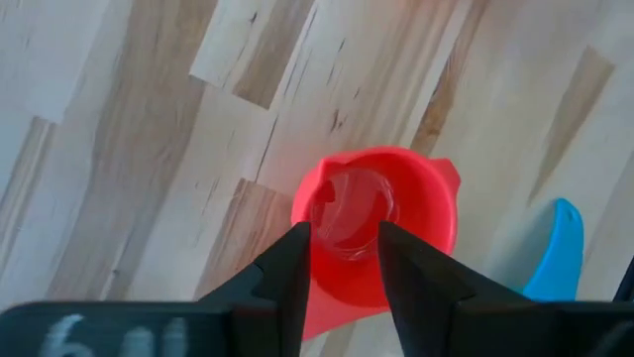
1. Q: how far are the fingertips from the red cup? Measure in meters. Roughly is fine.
My estimate: 0.06 m.
